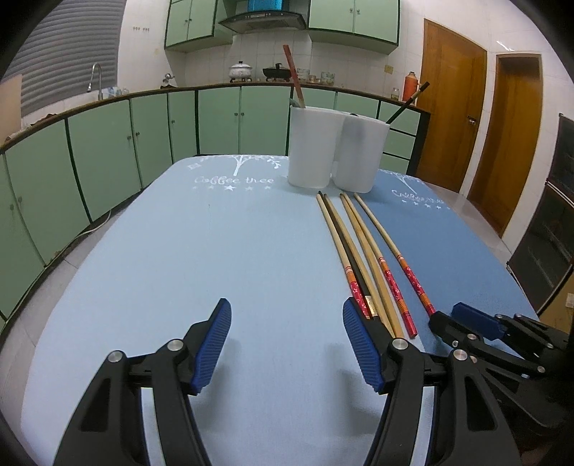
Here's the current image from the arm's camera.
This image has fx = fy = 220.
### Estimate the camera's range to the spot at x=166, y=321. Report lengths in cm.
13.8 centimetres.

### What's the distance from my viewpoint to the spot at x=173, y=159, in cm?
164.6 centimetres.

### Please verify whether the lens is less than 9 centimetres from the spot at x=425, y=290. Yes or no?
No.

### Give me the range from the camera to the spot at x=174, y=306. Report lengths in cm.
14.9 centimetres.

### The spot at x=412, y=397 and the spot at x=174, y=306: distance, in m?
0.162 metres.

